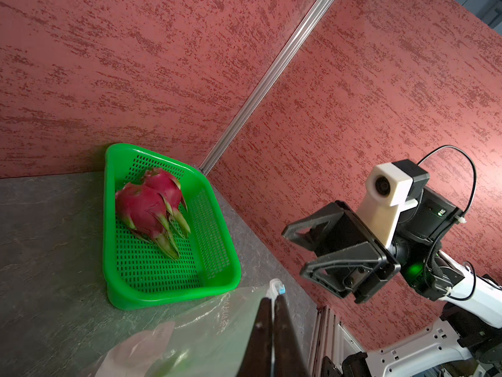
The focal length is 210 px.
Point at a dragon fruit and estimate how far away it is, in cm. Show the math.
Location: (141, 211)
Edge pixels: (135, 235), (166, 209)
Size in the image = √((166 - 135)² + (235 - 209)²) = 40 px
True size ≈ 8.6 cm
Distance = focal length · true size / size in the image = 210 · 8.6 / 40 = 45.1 cm
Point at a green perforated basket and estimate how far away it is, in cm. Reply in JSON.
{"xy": [148, 279], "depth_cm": 42.6}
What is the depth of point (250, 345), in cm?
6.8
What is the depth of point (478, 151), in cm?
63.3
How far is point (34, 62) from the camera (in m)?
0.30
